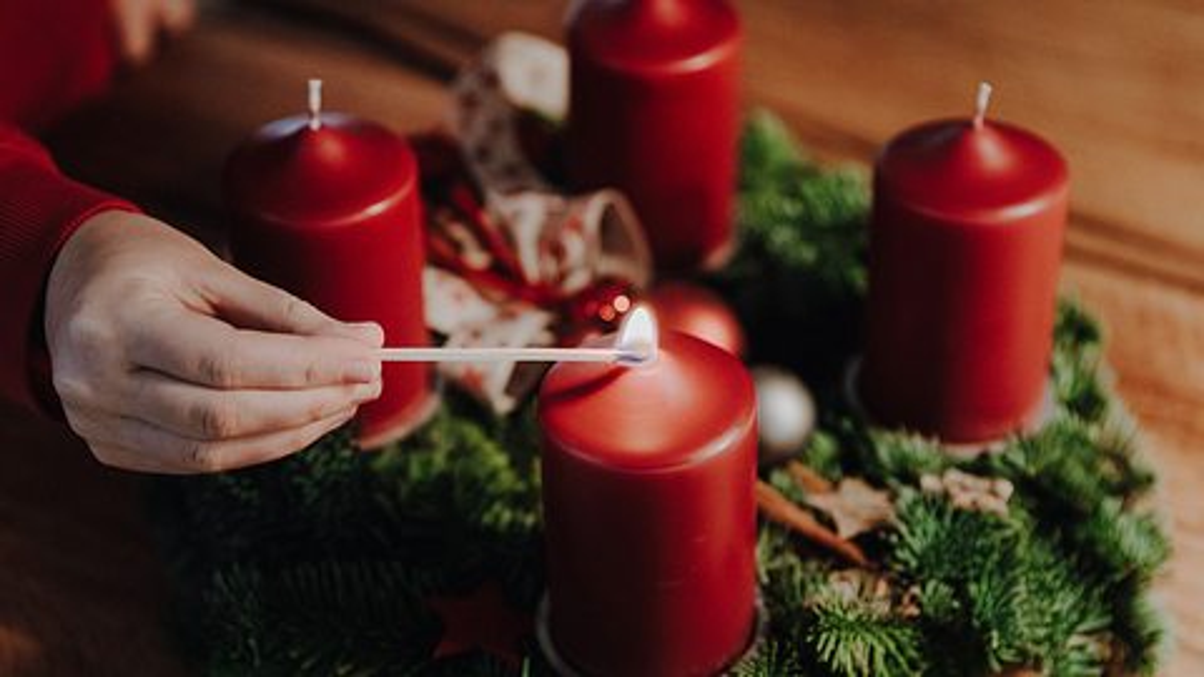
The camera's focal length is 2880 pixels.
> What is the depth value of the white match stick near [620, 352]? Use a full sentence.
The z-distance from the camera to the white match stick near [620, 352] is 79.3 cm.
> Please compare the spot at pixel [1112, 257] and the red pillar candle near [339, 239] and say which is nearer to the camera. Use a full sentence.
The nearer to the camera, of the spot at pixel [1112, 257] and the red pillar candle near [339, 239], is the red pillar candle near [339, 239].
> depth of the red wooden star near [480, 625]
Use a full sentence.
In this image, the depth of the red wooden star near [480, 625] is roughly 83.8 cm.
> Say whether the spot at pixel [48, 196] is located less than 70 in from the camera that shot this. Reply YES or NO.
YES.
